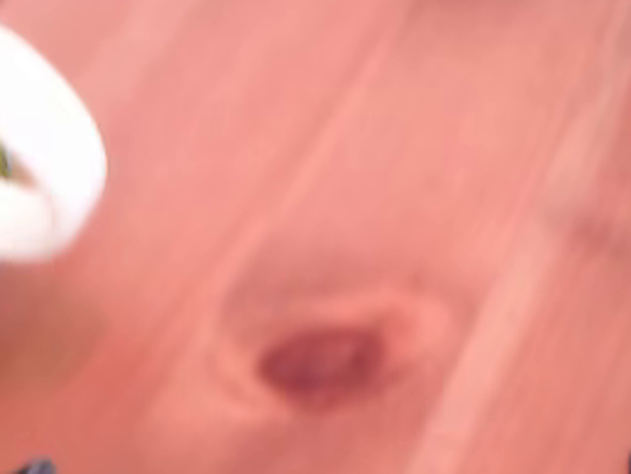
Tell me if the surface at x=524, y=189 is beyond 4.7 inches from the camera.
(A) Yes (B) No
A
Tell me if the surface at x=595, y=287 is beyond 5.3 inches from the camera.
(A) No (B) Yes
B
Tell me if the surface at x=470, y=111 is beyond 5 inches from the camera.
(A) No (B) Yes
B
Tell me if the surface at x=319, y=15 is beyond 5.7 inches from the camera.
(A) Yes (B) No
A
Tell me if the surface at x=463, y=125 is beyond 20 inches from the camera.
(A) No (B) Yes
A
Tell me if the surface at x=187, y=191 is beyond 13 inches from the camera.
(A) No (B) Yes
A
